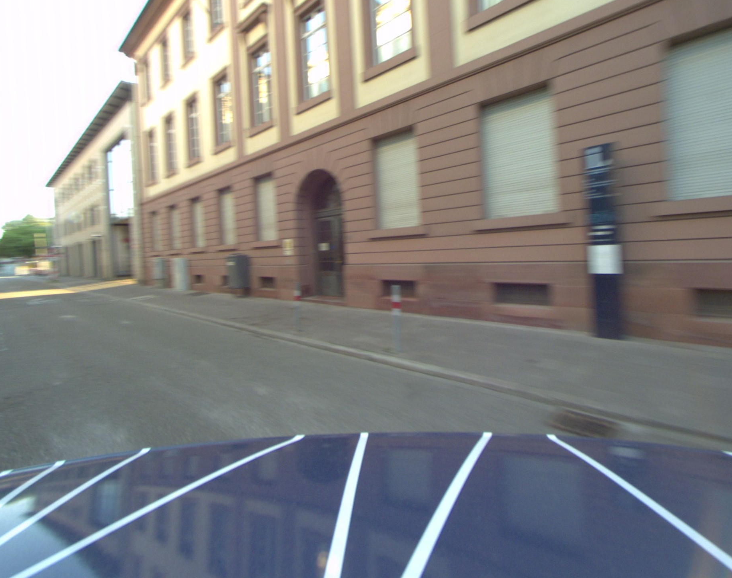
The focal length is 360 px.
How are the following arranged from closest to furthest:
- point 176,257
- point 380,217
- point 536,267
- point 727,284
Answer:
point 727,284 < point 536,267 < point 380,217 < point 176,257

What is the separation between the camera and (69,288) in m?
24.7

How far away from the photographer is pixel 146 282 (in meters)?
20.5

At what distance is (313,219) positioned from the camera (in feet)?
35.7

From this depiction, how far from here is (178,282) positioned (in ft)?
53.4

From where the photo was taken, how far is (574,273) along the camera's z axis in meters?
5.66

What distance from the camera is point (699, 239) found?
461 cm

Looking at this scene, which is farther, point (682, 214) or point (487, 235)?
point (487, 235)

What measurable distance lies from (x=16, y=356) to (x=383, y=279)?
23.8 feet

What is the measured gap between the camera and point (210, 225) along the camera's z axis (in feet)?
47.0

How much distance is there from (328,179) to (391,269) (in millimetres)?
3502

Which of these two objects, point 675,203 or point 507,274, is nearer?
point 675,203

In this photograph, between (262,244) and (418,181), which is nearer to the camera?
(418,181)

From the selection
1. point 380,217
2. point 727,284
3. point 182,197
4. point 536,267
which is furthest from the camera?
point 182,197

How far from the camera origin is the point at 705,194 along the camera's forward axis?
4.67m

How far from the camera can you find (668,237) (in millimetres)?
4803

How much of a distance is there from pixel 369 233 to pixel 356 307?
1990mm

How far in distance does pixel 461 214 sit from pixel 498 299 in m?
1.73

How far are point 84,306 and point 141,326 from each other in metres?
7.35

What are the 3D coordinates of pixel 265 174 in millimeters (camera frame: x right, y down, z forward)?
(-3210, -3659, 11244)

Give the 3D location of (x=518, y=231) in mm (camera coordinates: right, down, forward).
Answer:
(2563, -972, 6072)

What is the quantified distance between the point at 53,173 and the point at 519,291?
1976 inches

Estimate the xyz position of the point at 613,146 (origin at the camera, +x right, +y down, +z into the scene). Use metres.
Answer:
(3.55, -2.05, 5.04)
